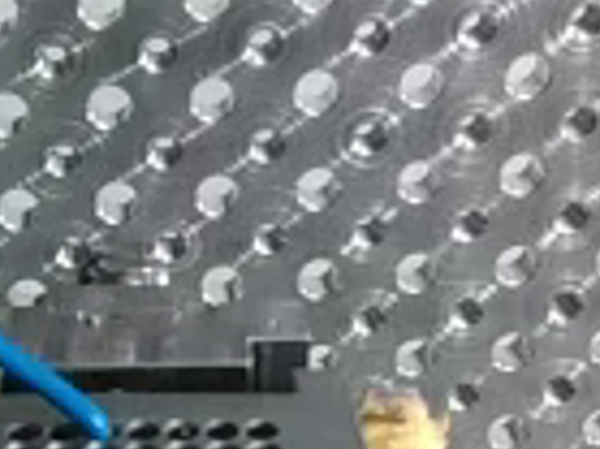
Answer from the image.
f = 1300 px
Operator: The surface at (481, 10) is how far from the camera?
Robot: 24.7 cm
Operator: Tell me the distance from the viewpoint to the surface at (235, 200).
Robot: 25.5 cm
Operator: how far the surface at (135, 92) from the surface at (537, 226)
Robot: 8.4 cm
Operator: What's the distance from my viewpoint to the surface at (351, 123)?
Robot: 25.2 cm
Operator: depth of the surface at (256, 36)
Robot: 24.4 cm
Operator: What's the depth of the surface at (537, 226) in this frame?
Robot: 26.6 cm
